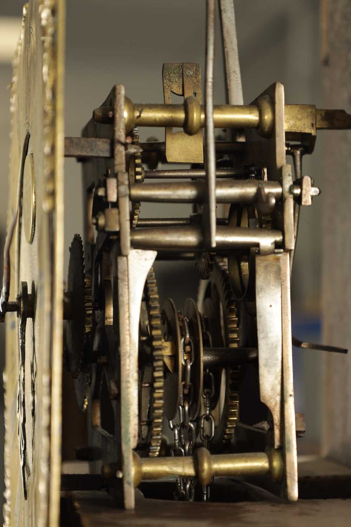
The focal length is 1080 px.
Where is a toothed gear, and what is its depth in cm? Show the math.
Pixel: (229, 342)
Opposite edges: (222, 260), (224, 446)
Size in pixels = √((224 − 222)² + (446 − 260)²) = 186 px
Real size ≈ 7.3 cm
Depth = focal length × real size ÷ size in pixels = 1080 × 7.3 ÷ 186 = 42.4 cm
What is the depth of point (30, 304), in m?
0.379
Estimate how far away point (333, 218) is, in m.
0.548
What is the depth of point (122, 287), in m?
0.355
